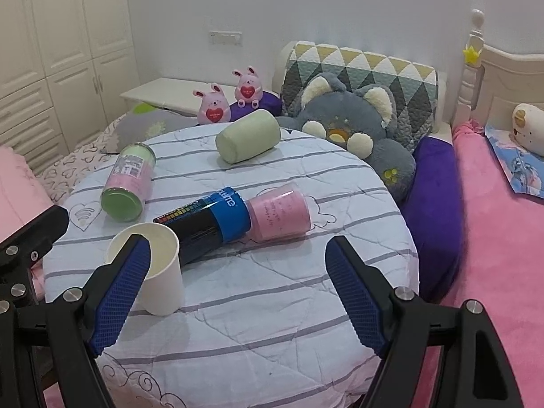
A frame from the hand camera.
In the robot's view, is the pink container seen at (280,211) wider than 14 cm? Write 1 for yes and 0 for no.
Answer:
0
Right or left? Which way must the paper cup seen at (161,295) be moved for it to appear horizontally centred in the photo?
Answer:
right
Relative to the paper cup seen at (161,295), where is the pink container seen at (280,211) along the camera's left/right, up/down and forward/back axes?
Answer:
12.1 cm right, 6.9 cm up, 8.3 cm forward
